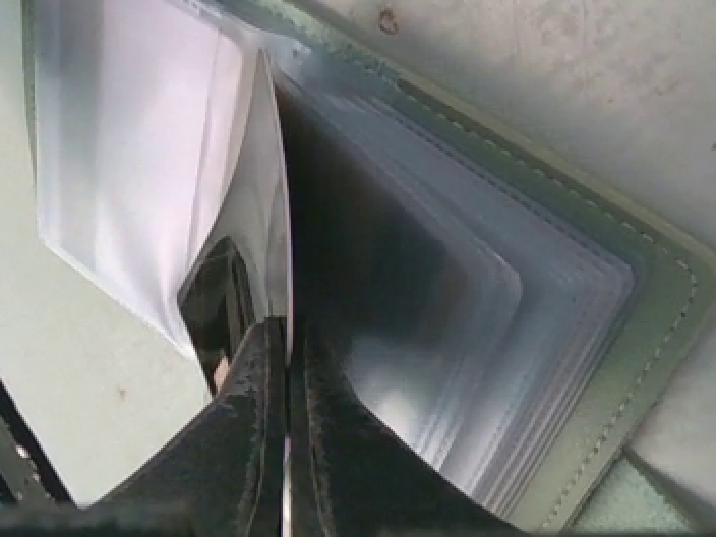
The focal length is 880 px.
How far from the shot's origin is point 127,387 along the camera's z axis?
10.16 inches

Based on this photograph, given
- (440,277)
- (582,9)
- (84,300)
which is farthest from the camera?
(84,300)

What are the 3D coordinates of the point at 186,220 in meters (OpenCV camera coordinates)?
(-0.037, -0.010, 0.185)

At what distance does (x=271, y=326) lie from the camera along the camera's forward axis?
0.14 m

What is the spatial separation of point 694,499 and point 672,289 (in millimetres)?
37

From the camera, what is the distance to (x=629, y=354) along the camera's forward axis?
136mm

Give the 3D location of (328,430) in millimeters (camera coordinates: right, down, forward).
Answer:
(-3, 18, 97)

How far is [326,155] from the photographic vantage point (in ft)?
0.48

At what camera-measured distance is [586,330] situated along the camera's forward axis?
132mm

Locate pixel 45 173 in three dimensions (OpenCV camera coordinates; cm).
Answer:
(-7.9, -2.4, 21.5)

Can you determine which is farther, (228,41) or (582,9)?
(228,41)

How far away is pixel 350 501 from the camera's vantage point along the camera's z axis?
0.255 ft

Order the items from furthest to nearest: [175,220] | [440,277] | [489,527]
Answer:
[175,220], [440,277], [489,527]

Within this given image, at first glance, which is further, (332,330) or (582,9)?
(332,330)

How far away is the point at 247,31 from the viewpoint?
15.3cm

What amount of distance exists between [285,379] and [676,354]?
58 mm

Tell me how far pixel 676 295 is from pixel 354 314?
0.06m

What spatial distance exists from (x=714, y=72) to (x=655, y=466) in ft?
0.21

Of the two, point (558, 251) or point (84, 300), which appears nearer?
point (558, 251)

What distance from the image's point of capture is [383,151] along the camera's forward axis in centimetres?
14.0

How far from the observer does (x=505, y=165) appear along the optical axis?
135mm

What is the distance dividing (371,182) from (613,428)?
0.180 ft

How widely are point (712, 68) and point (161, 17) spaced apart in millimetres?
98
